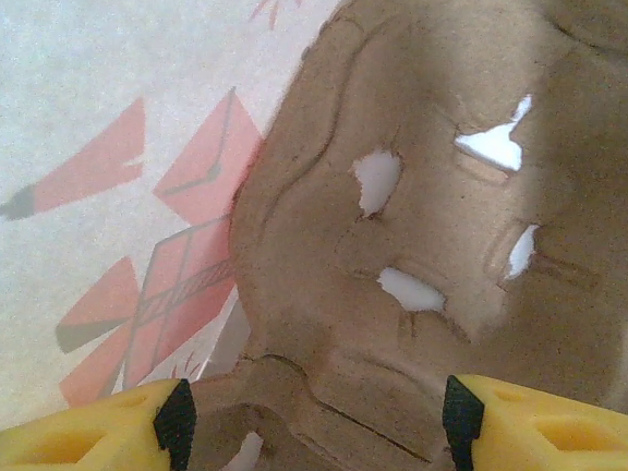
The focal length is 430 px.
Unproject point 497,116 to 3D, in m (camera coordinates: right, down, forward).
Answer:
(0.058, -0.038, 0.133)

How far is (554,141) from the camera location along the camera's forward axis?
0.135 m

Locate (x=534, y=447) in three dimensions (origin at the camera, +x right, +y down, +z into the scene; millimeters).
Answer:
(32, 31, 61)

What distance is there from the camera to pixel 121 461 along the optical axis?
62mm

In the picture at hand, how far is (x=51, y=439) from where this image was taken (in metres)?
0.068

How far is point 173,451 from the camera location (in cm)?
8.3

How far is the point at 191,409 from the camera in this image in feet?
0.305

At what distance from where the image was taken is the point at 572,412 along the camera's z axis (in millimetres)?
71

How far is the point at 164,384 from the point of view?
3.36 inches

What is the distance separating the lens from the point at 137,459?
67mm

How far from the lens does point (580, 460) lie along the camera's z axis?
58 mm

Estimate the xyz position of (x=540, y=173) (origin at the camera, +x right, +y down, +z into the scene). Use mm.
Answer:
(73, -20, 137)
